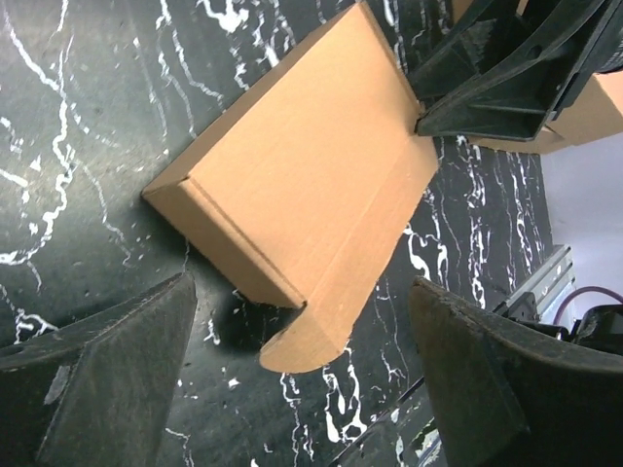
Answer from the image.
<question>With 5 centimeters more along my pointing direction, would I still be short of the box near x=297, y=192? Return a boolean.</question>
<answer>true</answer>
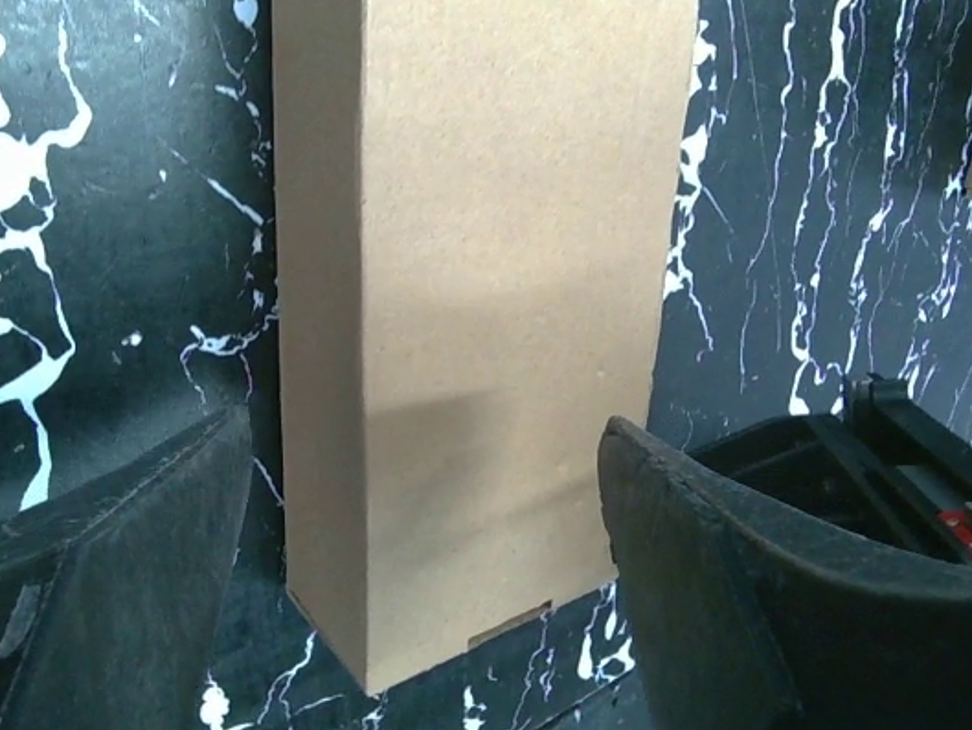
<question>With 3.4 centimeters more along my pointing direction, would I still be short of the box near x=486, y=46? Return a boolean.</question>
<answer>true</answer>
